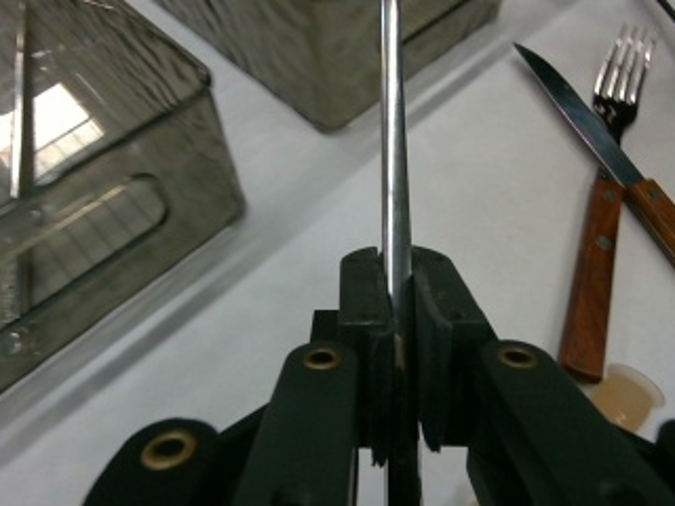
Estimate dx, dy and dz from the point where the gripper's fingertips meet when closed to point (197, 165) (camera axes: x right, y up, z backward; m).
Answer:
(-0.066, 0.040, -0.058)

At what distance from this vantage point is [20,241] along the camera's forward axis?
5.47 inches

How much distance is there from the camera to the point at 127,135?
14.3 cm

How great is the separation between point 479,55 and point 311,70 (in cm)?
11.8

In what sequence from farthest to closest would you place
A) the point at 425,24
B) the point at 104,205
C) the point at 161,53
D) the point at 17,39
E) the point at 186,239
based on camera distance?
the point at 17,39, the point at 425,24, the point at 186,239, the point at 161,53, the point at 104,205

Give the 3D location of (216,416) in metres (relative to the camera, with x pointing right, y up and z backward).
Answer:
(-0.046, -0.062, -0.174)

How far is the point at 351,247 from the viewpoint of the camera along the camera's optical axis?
0.681 feet

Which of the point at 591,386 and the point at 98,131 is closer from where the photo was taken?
the point at 591,386

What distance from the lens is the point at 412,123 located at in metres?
0.243

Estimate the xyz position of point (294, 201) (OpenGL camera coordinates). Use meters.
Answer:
(-0.020, 0.025, -0.221)

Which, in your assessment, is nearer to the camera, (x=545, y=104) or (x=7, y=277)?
(x=7, y=277)

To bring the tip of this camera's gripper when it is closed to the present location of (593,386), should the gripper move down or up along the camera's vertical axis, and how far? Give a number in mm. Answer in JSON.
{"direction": "down", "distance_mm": 43}

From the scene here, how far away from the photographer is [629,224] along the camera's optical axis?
0.208 m

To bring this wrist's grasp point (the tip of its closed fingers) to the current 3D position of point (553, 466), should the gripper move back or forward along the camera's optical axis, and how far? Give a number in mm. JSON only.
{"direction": "back", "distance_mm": 66}

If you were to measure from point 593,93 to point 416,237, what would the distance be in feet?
0.455

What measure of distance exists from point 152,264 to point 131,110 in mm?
106

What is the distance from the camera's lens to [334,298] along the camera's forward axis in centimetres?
19.6

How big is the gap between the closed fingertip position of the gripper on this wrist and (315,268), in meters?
0.093

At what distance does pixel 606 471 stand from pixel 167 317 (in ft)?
0.583

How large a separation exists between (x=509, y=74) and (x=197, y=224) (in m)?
0.193

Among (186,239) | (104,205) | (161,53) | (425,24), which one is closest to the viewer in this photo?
(104,205)

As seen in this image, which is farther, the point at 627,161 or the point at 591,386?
the point at 627,161

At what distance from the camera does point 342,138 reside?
23.9 centimetres

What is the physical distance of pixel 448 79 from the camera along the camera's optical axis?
0.847 ft

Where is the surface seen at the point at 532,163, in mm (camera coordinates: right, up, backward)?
(99, 45, -227)

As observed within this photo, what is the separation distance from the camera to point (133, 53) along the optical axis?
7.99 inches

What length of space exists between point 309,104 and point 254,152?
3.7 centimetres
